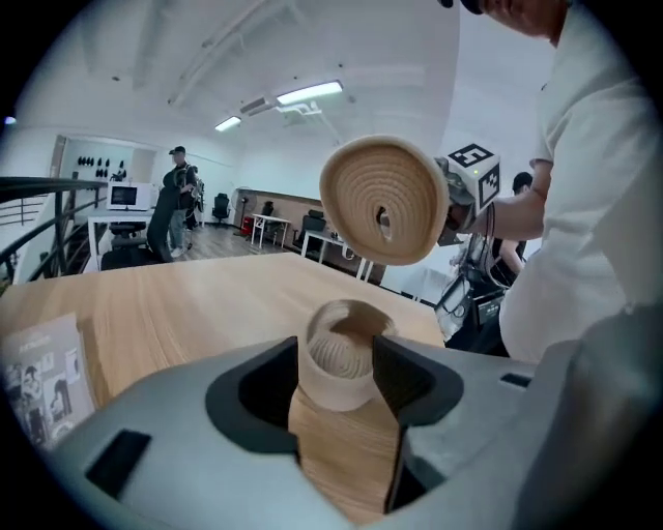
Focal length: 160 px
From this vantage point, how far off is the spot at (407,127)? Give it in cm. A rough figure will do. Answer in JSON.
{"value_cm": 215}
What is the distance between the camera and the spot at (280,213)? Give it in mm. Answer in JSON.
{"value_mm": 4013}
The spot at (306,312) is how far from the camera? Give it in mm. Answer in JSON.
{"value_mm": 388}
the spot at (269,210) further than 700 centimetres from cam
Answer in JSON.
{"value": false}
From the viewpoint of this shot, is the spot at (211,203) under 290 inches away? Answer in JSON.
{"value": true}
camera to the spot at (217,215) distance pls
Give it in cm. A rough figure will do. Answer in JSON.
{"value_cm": 432}
